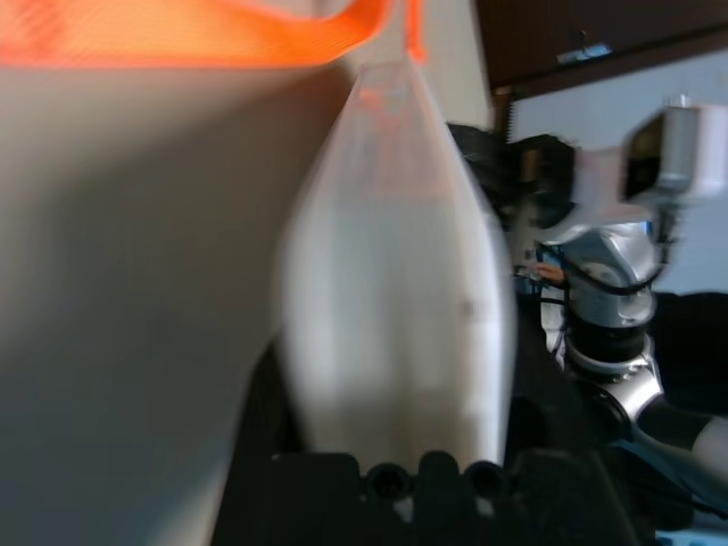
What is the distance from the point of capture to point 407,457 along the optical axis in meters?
0.073

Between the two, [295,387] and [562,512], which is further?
[295,387]

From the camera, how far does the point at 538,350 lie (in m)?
0.087

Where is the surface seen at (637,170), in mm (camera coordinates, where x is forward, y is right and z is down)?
(253, 153, -57)

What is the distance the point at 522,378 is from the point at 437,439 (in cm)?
2.0

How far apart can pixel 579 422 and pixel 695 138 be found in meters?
0.218

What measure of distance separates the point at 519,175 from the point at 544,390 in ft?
0.807

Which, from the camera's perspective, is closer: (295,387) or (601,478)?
(601,478)

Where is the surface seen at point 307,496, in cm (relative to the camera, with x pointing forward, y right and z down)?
(6.1, -0.8, 3.1)

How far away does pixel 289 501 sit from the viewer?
0.061m

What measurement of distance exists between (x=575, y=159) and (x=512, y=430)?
25.9 cm

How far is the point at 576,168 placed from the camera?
29.1 centimetres

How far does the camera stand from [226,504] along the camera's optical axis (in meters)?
0.066

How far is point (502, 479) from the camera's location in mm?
63

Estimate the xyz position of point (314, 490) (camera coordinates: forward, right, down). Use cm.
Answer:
(6.2, -0.7, 3.0)

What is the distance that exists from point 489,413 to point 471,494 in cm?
1.6

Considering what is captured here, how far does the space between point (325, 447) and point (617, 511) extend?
0.044 metres

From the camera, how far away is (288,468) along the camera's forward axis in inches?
2.58

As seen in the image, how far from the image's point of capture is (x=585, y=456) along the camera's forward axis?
0.064 metres

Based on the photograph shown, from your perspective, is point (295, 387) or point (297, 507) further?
point (295, 387)

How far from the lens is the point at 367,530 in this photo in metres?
0.057
